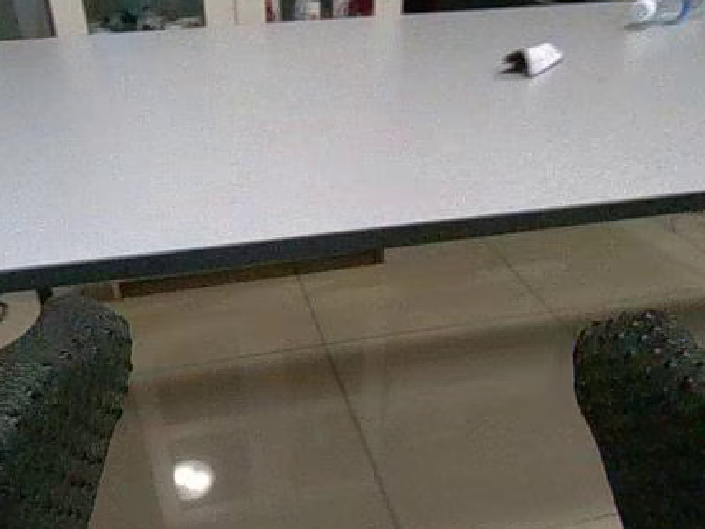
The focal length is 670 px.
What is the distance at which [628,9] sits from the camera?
1.03m

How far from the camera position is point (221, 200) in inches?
18.27

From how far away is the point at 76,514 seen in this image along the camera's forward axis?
0.234 feet

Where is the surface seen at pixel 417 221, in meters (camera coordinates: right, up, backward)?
(0.041, 0.028, -0.438)

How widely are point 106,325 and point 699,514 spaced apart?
7.4 cm

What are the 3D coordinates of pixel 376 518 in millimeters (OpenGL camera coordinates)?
(35, -393, -1036)

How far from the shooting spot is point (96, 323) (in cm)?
8.2

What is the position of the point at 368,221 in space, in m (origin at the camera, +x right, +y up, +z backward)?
(0.009, 0.028, -0.438)

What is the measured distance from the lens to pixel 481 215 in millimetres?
448

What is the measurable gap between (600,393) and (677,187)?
44.3 centimetres

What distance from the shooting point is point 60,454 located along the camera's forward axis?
0.07 meters

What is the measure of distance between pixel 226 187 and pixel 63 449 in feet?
1.38

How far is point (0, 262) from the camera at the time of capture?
391 mm

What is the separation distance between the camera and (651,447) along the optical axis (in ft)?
0.28

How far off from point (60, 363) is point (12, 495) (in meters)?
0.02

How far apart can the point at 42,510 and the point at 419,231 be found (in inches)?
15.26

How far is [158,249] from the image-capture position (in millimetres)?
407
